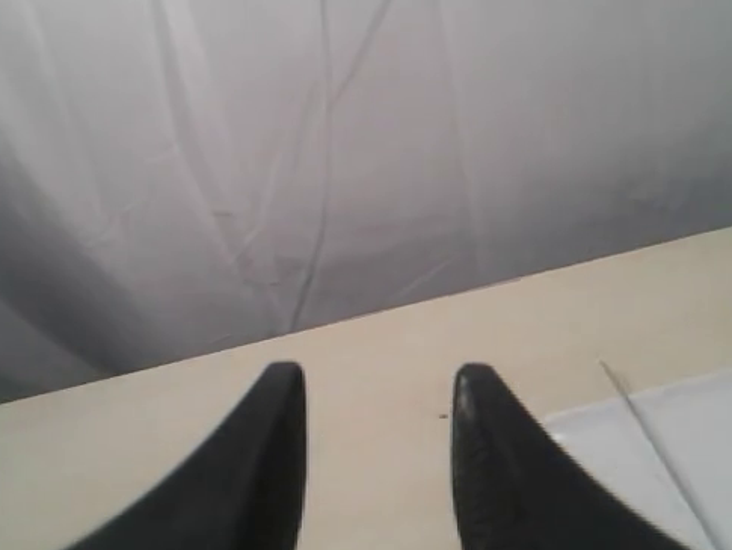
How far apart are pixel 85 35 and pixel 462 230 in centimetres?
45.3

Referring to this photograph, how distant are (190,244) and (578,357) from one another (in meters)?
0.429

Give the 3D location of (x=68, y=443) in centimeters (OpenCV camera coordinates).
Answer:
(-22.7, 12.8, 58.8)

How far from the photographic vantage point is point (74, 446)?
0.582 metres

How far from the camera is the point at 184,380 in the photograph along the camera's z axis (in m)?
0.658

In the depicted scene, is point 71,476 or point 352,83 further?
point 352,83

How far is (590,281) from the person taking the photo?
28.95 inches

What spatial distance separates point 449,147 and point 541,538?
776 millimetres

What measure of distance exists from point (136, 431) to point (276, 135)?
33.9cm

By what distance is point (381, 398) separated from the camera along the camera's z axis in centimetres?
58.7

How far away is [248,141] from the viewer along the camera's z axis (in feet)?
2.551

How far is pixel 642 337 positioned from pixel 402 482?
10.05 inches

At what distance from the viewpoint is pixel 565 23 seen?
31.61 inches

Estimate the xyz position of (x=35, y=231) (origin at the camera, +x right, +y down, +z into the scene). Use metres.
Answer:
(-0.348, -0.046, 0.791)

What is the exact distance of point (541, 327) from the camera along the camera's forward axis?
661mm

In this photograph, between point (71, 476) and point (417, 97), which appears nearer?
point (71, 476)

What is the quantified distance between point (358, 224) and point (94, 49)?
32.7cm

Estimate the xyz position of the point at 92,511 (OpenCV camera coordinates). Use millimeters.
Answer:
(-178, 153, 506)

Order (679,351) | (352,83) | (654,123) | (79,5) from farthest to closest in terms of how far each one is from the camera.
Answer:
(654,123) > (352,83) > (79,5) > (679,351)

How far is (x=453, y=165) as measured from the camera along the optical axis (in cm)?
83.6

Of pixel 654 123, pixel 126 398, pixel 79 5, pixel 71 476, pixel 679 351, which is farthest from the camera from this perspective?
pixel 654 123

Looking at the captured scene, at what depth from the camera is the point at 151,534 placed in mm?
73

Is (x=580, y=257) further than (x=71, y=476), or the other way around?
(x=580, y=257)
